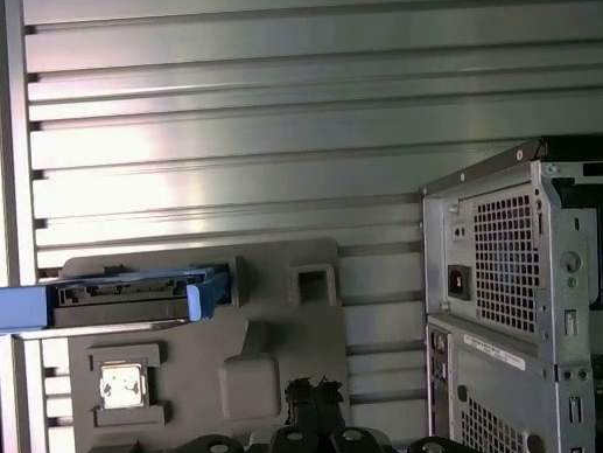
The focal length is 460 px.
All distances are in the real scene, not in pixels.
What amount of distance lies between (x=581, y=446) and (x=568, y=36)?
0.336 meters

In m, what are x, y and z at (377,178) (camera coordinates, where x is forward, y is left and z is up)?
(0.381, -0.061, 0.039)

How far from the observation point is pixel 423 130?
385 millimetres

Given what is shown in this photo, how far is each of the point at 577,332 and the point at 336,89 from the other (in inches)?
10.04

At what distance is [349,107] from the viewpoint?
0.382 m

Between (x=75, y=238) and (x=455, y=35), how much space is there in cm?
35.4

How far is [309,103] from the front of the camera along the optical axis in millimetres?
381

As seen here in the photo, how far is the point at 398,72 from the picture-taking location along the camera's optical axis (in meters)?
0.386

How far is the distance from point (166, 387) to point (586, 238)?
0.299m

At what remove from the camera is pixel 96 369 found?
343mm

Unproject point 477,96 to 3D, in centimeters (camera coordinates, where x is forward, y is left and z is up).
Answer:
(39.0, -14.5, 10.8)

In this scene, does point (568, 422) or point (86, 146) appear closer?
point (568, 422)

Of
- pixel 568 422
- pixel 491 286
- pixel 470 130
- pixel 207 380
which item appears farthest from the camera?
pixel 470 130

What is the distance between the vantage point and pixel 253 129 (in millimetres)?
377

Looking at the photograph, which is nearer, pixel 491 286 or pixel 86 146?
pixel 491 286

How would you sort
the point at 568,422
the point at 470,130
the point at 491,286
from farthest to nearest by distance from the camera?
the point at 470,130, the point at 491,286, the point at 568,422

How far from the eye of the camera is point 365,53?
385mm

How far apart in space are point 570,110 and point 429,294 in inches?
7.71

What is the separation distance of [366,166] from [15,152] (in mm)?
286

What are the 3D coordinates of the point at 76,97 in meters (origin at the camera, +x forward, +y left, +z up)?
(0.369, 0.184, 0.105)

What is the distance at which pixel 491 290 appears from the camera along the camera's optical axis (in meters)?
0.293

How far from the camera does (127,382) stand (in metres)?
0.341

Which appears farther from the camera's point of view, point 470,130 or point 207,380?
point 470,130
